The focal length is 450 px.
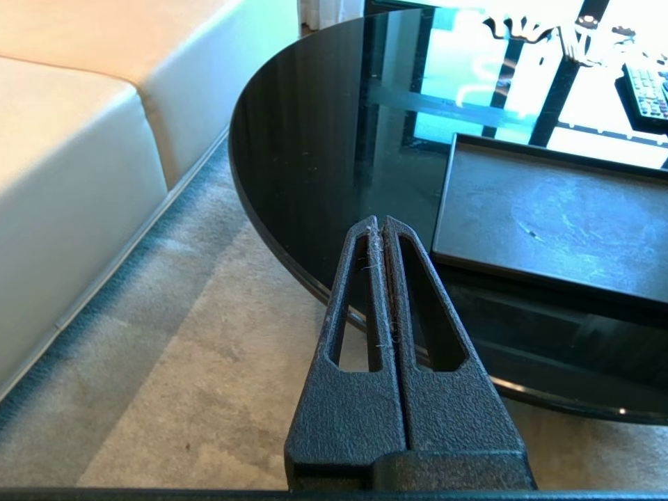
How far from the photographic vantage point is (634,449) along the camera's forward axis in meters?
0.80

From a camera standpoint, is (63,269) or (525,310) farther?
(63,269)

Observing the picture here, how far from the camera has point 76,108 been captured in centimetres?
75.2

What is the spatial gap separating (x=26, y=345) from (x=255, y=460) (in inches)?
16.14

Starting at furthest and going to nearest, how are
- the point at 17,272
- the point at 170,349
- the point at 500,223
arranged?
the point at 170,349 > the point at 17,272 > the point at 500,223

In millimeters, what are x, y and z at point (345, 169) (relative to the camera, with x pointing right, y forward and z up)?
(15, 605, 107)

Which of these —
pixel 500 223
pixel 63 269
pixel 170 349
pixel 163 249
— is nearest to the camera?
pixel 500 223

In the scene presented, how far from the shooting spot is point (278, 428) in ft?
2.65

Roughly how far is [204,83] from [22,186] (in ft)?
1.71

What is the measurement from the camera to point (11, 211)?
24.67 inches

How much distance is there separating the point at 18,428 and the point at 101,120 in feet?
1.84

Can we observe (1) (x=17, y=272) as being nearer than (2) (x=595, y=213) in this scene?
No

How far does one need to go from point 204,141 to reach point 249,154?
1.809 ft

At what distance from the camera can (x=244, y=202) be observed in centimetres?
55.3

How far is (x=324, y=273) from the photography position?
0.47 meters

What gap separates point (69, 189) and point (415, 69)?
614 mm

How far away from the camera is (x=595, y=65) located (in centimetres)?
85.4

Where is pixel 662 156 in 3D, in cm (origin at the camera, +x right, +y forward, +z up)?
(48.1, 65.9, 13.9)

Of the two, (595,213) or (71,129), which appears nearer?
(595,213)

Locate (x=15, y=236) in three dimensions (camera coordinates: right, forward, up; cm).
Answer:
(-44.8, 64.3, 2.0)

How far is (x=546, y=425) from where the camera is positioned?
82.2 centimetres

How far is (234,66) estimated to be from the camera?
1.17 m

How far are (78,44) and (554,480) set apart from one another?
3.956 feet
